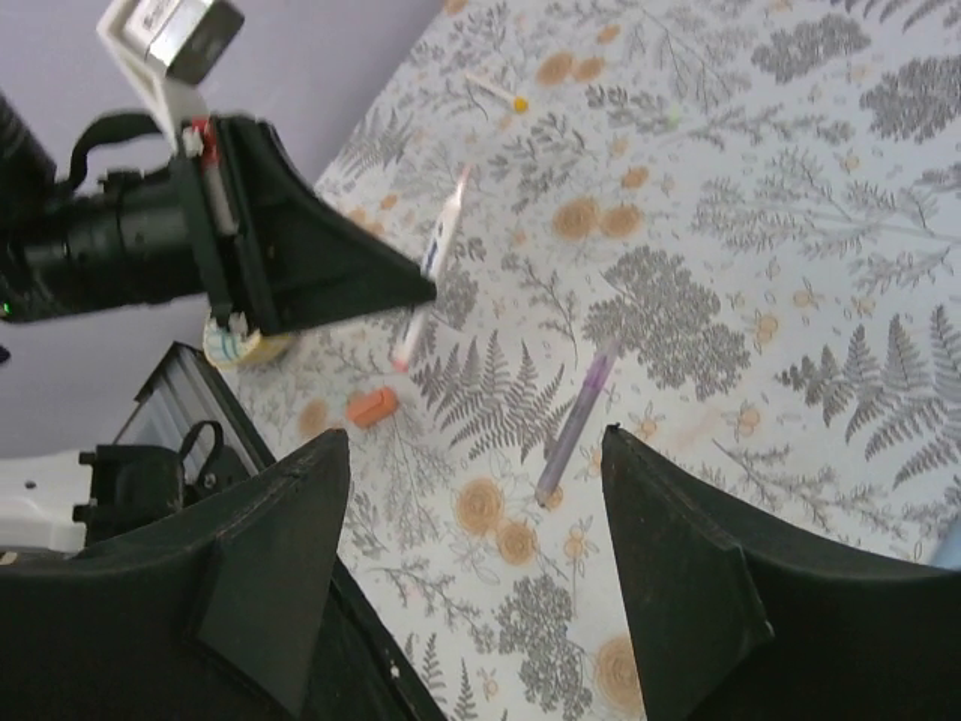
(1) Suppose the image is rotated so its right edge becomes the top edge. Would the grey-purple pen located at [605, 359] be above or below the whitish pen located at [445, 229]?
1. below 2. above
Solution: 2
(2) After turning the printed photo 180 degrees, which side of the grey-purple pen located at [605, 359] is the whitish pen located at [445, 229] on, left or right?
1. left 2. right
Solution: 2
